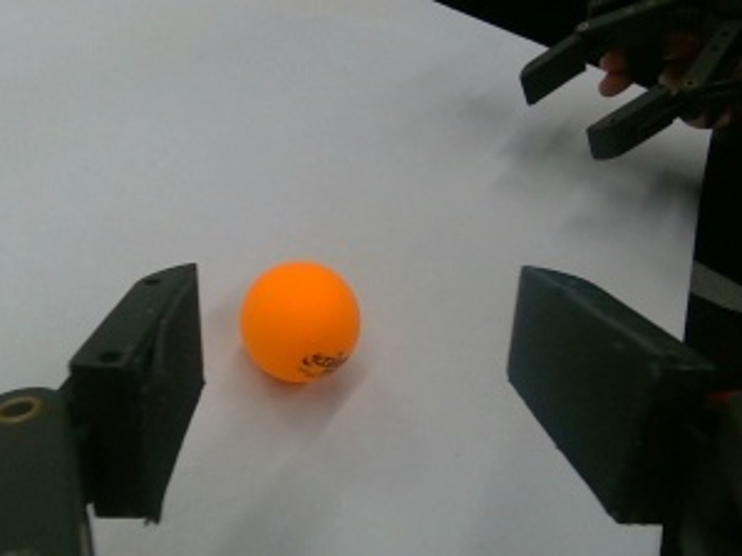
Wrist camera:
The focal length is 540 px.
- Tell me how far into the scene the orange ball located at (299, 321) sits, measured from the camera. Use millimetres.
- It's 166 millimetres away.
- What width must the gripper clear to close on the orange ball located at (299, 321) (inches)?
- Somewhere near 1.6 inches.
